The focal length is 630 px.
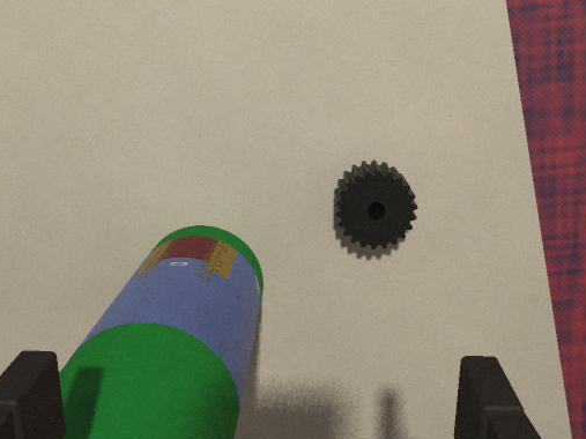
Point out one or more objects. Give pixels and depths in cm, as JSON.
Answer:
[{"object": "bottle", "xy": [162, 371], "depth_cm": 16.0}, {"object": "gear", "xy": [377, 216], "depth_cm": 24.8}]

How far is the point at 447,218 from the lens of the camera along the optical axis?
0.873ft

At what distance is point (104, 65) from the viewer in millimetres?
253

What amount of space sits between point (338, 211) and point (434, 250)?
0.175 ft

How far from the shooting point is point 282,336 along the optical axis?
284mm

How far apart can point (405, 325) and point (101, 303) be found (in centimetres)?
13.6

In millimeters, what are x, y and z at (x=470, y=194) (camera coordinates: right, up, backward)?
(75, 10, -263)

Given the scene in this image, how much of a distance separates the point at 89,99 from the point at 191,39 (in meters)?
0.049

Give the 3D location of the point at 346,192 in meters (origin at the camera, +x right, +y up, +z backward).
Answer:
(0.021, 0.010, -0.242)

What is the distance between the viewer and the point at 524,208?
264 mm

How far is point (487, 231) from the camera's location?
0.267 meters

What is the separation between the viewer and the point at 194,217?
26.9 centimetres

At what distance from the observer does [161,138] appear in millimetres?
260

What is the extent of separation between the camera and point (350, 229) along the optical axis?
24.6 cm
